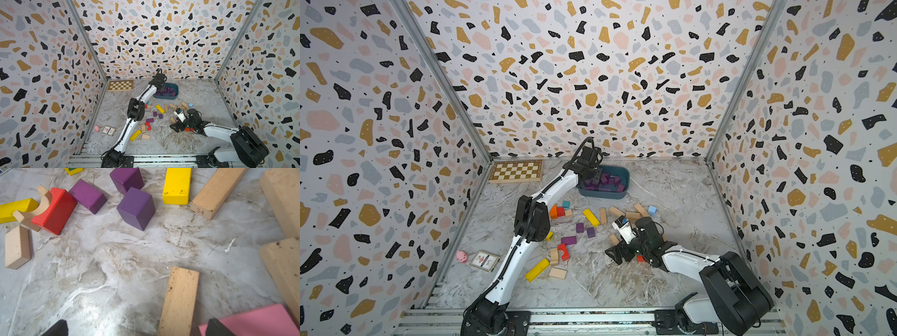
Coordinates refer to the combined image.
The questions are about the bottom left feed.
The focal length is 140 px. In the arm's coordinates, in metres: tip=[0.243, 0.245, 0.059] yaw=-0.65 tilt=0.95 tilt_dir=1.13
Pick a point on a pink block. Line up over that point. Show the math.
Pink block: at (256, 330)
Spot straight below the gripper: (151, 325)
Gap right in the image ≈ 0.078 m
Gap up in the image ≈ -0.002 m
Image right, in the arm's axes = (cos(yaw), sin(yaw)) = (cos(-0.65), sin(-0.65)) = (0.796, -0.605)
Image up, in the arm's axes = (-sin(yaw), cos(yaw)) = (0.605, 0.796)
Move = gap right × image right + gap up × image up = 0.078 × (0.796, -0.605) + (-0.002) × (0.605, 0.796) = (0.061, -0.049) m
Goal = tip + move = (0.243, 0.245) + (0.061, -0.049) = (0.304, 0.196) m
Length of the move = √(0.061² + (-0.049)²) = 0.078 m
Lined up before the move (within 0.02 m)? 0.078 ≥ 0.02, so no
